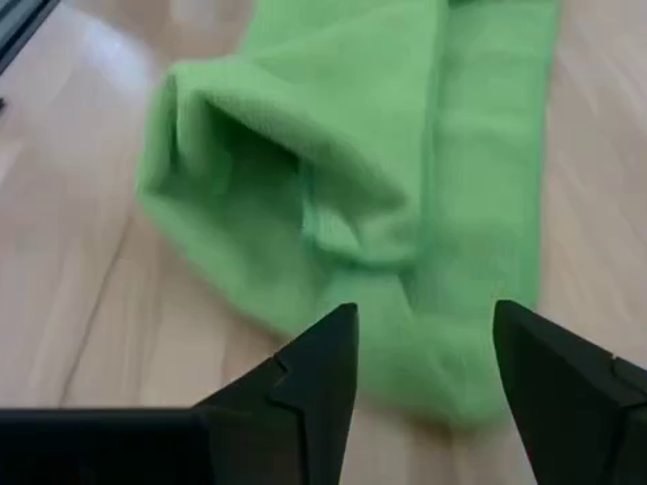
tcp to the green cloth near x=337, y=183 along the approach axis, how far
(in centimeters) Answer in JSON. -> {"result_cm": 5.2}
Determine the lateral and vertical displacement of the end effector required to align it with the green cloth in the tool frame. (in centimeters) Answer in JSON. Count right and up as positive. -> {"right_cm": -2.6, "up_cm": 2.3}
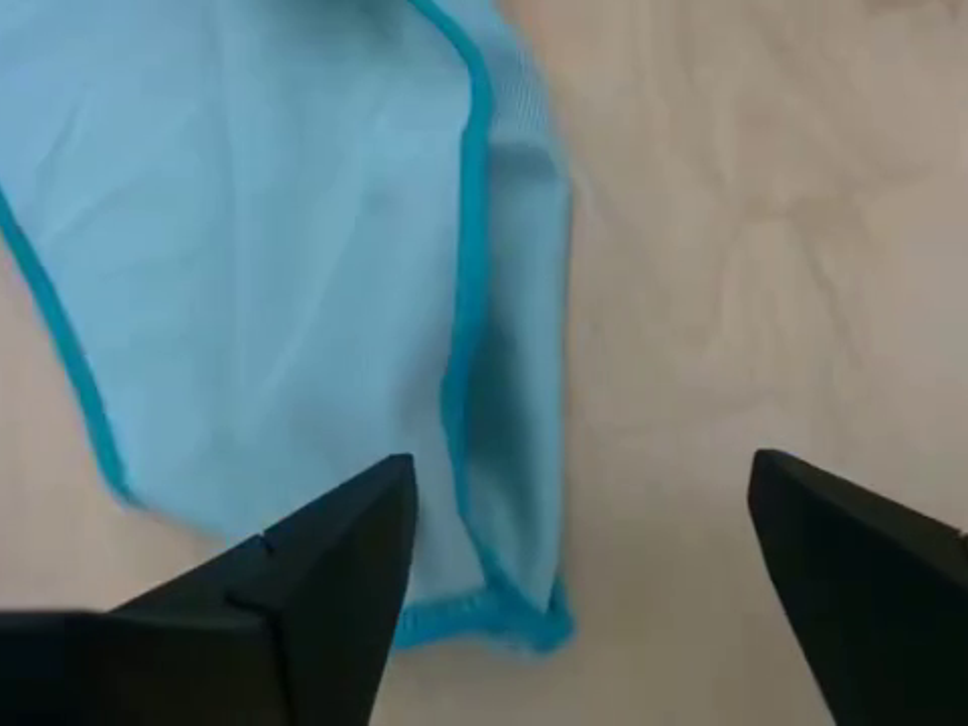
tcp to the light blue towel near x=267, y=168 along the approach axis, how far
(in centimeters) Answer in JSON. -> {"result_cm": 10.5}
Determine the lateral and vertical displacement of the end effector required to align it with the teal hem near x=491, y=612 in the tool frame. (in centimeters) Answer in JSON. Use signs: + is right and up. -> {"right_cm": -1.7, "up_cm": -4.4}
